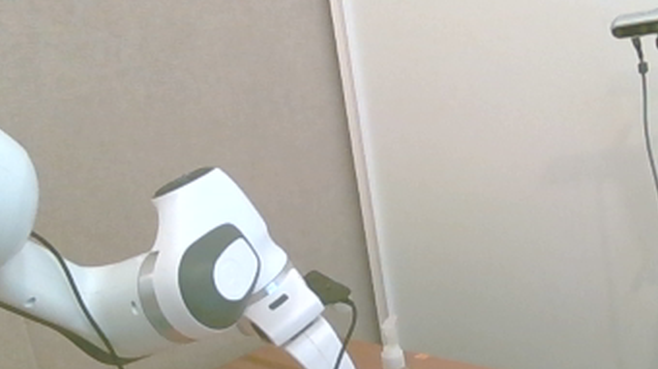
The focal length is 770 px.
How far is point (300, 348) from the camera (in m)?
0.766
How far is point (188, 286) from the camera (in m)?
0.675
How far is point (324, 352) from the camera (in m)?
0.772
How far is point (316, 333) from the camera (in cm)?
77.1
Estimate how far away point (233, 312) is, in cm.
70.2
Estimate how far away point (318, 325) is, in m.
0.774
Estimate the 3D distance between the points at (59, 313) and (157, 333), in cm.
8.6
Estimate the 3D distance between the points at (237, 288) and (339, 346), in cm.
12.9
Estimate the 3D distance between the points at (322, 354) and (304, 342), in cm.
2.1
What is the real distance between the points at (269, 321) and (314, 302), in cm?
4.8
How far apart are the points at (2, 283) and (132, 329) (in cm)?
12.5
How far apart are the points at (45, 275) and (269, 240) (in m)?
0.217
